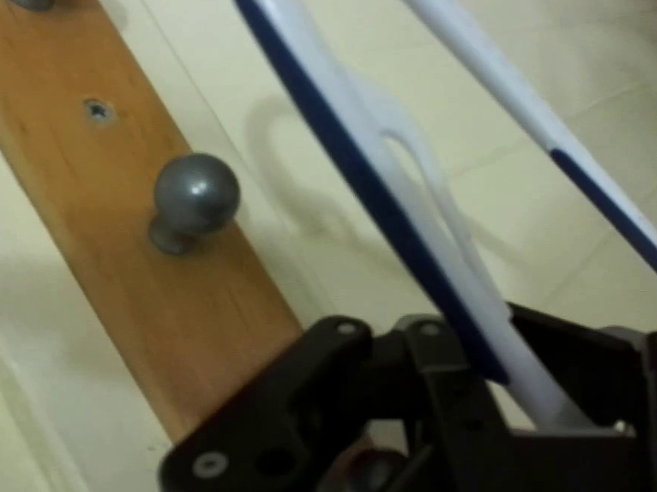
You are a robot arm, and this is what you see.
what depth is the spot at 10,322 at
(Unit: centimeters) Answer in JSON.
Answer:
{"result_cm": 13.8}
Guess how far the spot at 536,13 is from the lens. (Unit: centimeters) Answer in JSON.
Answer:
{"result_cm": 48.7}
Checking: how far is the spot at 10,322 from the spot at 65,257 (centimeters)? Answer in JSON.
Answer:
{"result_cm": 2.0}
